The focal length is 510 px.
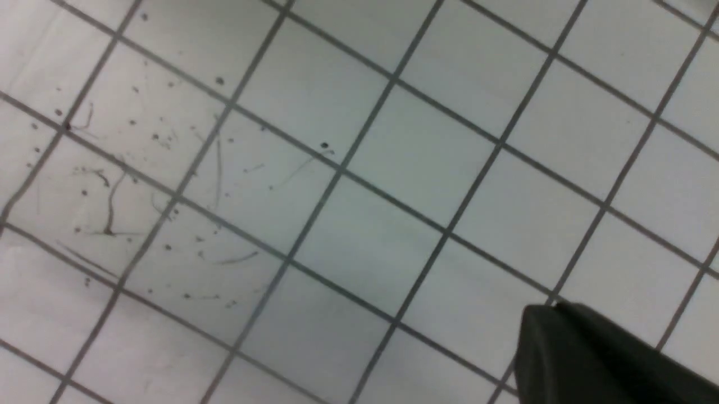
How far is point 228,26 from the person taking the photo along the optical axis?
190 mm

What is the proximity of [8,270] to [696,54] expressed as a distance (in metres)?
0.273

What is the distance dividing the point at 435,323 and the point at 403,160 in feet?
0.210

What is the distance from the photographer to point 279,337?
193mm

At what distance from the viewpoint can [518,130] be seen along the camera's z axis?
0.197 metres

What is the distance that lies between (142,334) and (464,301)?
121mm

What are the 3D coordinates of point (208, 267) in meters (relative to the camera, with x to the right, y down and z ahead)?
(-0.060, 0.021, 0.191)

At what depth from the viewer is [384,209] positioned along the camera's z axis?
194mm

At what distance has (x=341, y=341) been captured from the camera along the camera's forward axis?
0.637ft

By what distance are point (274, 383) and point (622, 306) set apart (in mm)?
138

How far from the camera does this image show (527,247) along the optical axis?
0.649 feet

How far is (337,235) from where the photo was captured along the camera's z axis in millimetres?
194

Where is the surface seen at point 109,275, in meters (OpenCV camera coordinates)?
(-0.096, 0.024, 0.188)

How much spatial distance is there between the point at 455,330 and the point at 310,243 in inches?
2.57

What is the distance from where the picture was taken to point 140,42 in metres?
0.188

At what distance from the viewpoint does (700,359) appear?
0.202m

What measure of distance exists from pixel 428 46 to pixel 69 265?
0.156 m

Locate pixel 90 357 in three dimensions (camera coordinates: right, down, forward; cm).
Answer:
(-10.3, 5.4, 18.8)
